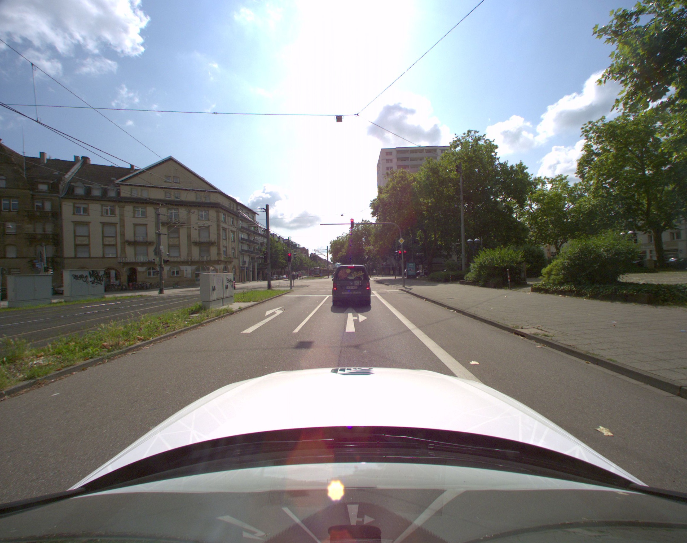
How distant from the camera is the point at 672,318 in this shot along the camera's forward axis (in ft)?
19.3

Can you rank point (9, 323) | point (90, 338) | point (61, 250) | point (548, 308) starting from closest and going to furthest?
point (90, 338) < point (548, 308) < point (9, 323) < point (61, 250)

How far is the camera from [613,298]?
8691 millimetres

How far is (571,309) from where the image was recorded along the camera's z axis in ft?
25.6

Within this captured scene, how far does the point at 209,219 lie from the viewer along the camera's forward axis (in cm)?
5077

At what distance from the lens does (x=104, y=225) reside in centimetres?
4428

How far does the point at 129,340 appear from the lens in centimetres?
561

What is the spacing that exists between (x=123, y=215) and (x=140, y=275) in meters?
10.8

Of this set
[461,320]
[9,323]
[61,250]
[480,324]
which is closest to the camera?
[480,324]

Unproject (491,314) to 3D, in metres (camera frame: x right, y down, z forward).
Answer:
(4.43, 1.35, 7.93)

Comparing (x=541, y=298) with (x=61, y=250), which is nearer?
(x=541, y=298)

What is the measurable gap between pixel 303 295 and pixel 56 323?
10.7 metres

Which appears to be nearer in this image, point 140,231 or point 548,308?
point 548,308

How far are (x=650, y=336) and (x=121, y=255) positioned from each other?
60636 mm

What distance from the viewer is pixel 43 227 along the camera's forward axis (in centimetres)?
4114

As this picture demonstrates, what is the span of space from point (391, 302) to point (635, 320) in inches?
316

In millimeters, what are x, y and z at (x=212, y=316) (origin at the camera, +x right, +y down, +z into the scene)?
(-4452, 1495, 8420)

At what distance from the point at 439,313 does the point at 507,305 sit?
2520 mm

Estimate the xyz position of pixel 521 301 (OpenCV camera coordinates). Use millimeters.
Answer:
(6649, 1188, 9887)

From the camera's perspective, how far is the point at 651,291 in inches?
307

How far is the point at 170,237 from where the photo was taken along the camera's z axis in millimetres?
48117

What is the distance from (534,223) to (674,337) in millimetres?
52618

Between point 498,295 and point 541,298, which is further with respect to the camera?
point 498,295
